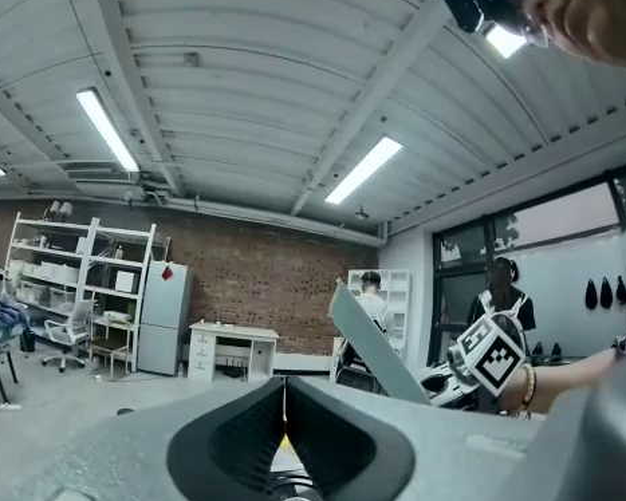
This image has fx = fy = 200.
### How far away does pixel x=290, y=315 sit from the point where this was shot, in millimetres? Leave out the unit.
3384

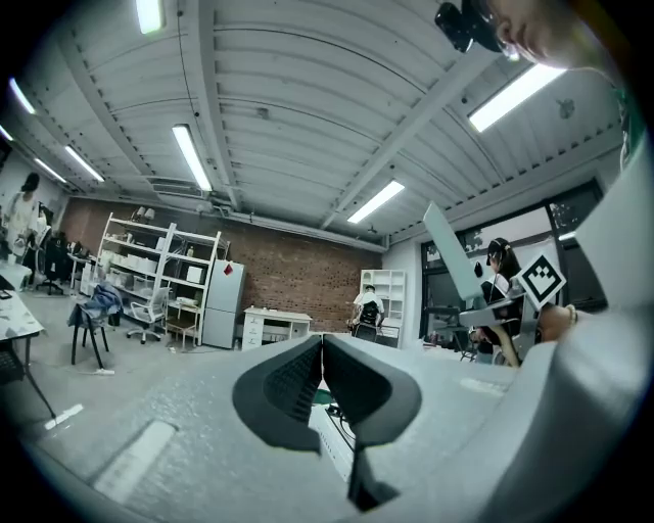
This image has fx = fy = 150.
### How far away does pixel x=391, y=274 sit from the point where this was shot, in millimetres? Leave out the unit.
3402

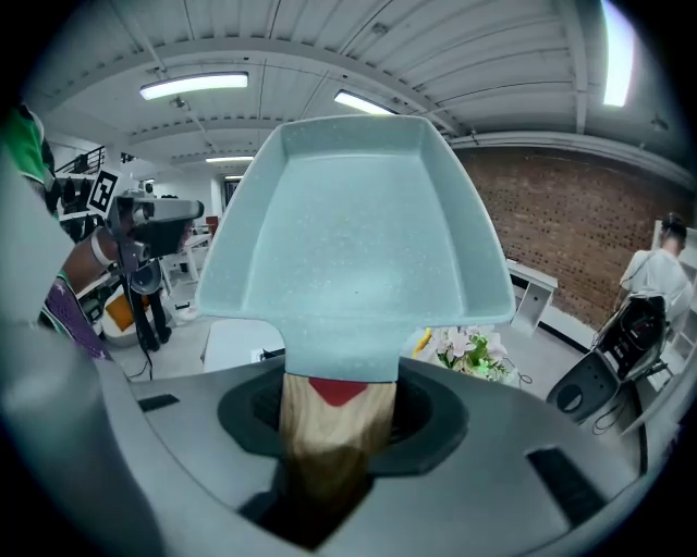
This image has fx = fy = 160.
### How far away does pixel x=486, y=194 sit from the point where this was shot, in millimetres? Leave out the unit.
2115

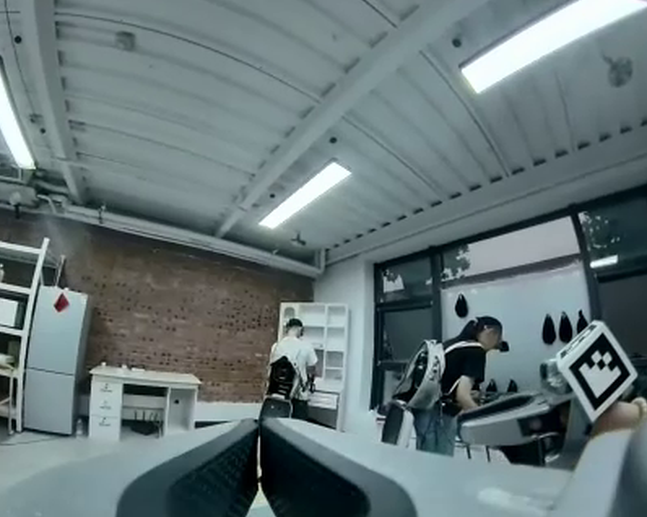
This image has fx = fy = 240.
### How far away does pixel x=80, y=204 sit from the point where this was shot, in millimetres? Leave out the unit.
2201

